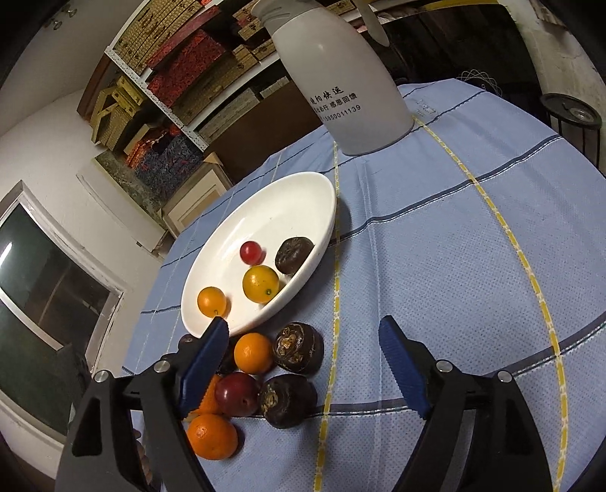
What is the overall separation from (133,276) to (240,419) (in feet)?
4.782

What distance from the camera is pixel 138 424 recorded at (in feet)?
0.816

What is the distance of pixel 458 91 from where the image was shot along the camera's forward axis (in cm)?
25.3

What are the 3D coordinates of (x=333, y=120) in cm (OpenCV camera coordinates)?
(4.2, -20.2, 29.8)

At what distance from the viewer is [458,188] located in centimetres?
17.9

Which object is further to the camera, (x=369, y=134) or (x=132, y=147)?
(x=132, y=147)

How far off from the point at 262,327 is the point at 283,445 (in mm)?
121

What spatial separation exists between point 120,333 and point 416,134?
1.595 metres

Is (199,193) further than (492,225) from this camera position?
Yes

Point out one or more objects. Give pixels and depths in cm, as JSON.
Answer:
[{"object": "blue-clothed worktop", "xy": [454, 265], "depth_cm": 14.5}, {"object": "white oval ceramic dish", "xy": [264, 211], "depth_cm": 36.6}]

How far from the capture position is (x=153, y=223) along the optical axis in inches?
55.09

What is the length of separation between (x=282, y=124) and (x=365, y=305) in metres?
1.089

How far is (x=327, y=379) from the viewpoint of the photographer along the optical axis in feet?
0.507

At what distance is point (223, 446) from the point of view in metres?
0.135

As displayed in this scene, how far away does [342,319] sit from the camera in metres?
0.181

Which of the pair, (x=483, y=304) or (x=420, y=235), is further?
(x=420, y=235)

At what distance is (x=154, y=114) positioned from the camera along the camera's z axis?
114.9 cm

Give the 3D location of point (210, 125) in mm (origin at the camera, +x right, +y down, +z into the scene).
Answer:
(-526, -736, 1069)
